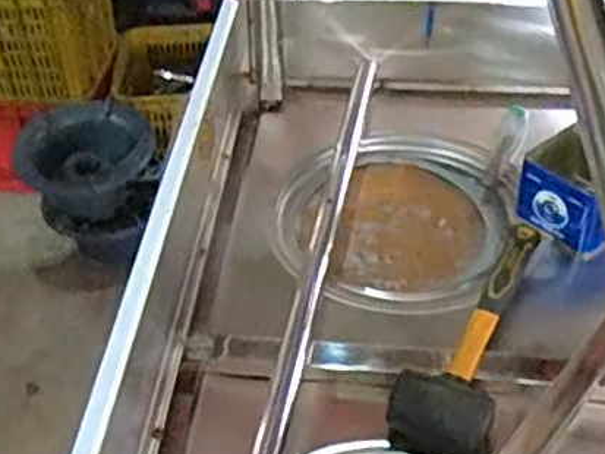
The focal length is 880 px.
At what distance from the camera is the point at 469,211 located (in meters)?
1.19

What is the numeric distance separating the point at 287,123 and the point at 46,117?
113.1cm

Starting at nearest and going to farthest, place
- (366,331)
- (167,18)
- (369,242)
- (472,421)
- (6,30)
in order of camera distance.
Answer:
(472,421), (366,331), (369,242), (6,30), (167,18)

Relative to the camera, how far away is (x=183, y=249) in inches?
41.07

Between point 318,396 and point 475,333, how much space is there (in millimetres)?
182

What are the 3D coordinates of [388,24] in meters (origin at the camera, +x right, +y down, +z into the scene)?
(0.134, -0.317, 1.402)

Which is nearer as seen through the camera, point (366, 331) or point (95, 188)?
point (366, 331)

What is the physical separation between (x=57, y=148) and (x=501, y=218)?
1.44 meters

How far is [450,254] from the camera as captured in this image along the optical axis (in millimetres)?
1139

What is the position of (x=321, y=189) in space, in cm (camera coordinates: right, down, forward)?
(2.6, -5.1, 122.1)

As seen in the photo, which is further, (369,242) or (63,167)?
(63,167)

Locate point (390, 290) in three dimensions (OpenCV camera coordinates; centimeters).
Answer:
(10.8, 7.9, 109.4)

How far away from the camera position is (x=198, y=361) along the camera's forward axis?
98.2cm

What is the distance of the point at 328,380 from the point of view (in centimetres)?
96.0

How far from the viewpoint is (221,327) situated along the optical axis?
3.420 feet

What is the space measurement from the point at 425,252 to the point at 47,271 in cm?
141.0

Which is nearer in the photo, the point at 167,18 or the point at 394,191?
the point at 394,191

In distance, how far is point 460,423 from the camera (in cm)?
86.7

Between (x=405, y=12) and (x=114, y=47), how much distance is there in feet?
3.93

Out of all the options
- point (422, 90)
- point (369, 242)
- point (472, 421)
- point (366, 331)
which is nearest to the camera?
point (472, 421)

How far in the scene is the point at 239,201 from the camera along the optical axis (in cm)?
119.0

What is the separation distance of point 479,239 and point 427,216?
0.09m

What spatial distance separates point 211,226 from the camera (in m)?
1.13
